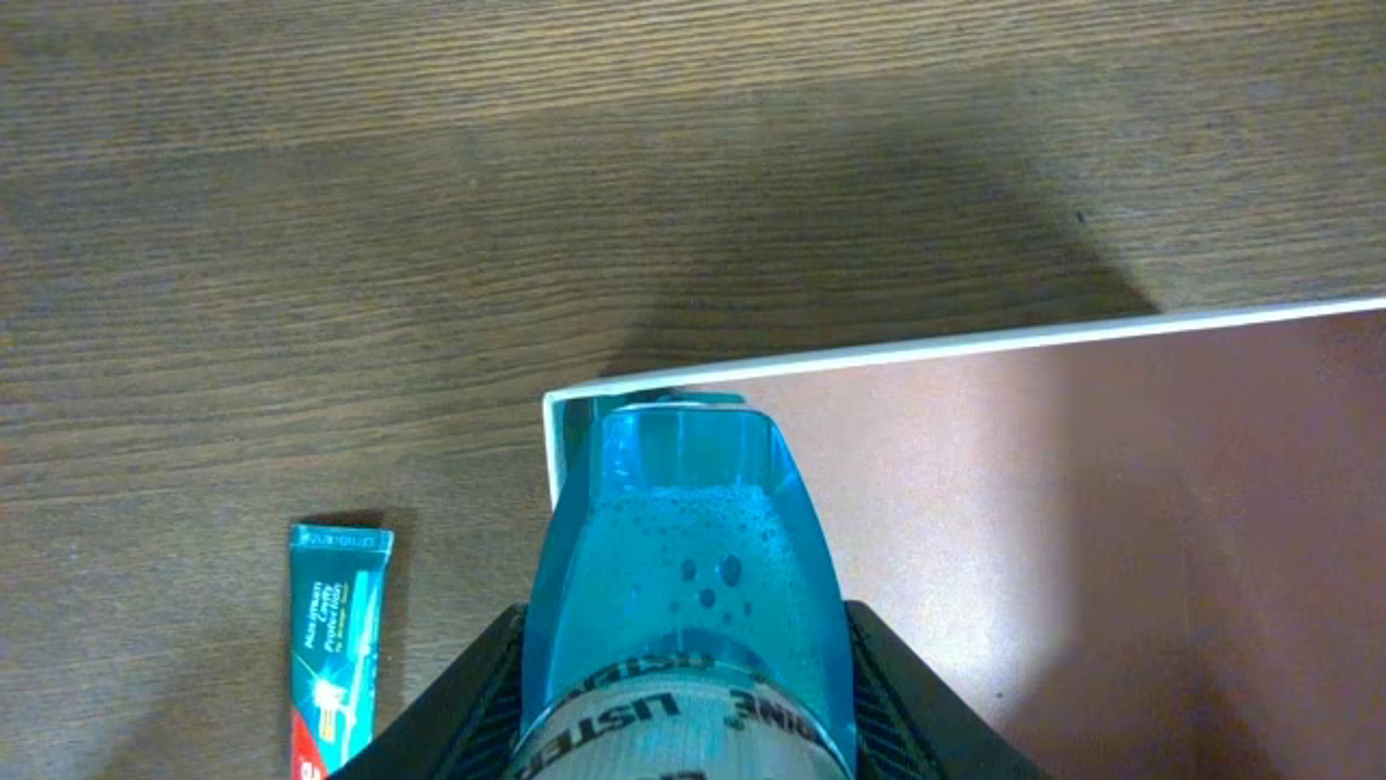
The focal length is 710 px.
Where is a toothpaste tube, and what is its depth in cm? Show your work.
Pixel: (336, 648)
Opposite edges: (291, 650), (380, 650)
Size in pixels = 380 − 291 = 89 px
Physical size ≈ 2.7 cm
Distance = focal length × physical size ÷ size in pixels = 710 × 2.7 ÷ 89 = 21.5 cm
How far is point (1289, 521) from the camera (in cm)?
23.3
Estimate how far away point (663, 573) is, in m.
0.076
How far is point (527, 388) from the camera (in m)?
0.228
